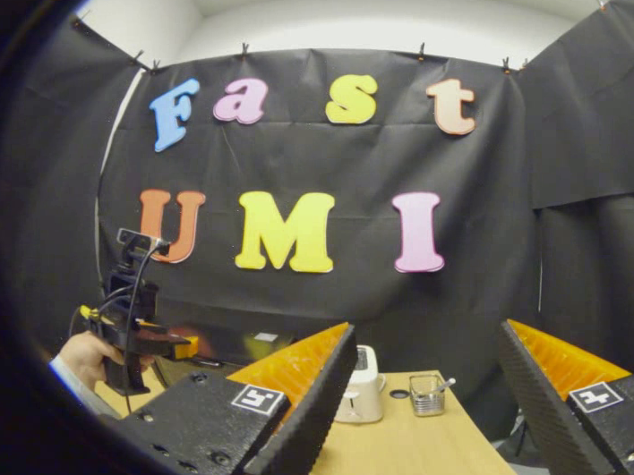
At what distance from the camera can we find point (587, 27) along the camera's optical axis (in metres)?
0.359

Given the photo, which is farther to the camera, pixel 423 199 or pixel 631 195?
pixel 423 199

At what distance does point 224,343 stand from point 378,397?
0.402 meters

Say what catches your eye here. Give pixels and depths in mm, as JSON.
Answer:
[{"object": "oven", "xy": [234, 343], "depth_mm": 683}, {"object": "toaster", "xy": [361, 386], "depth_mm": 556}]

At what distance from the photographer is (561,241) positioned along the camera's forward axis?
0.669 metres

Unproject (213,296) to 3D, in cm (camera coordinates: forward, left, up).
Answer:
(102.8, 40.9, -25.1)

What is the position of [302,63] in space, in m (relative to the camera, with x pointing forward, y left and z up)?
(1.036, 0.134, 0.831)

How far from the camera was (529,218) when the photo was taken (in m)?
0.830

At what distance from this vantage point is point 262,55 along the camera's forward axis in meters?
1.030

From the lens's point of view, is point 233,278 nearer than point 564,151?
No

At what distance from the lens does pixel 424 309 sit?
93.1 cm

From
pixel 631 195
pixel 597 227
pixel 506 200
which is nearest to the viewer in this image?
pixel 631 195

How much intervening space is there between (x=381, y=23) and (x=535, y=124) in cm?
100.1

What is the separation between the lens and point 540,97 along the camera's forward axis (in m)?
0.718

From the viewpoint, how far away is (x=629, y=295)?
1.178 feet

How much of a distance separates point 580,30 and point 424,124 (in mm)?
778

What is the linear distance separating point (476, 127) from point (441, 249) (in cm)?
56.0

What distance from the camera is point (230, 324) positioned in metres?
1.007
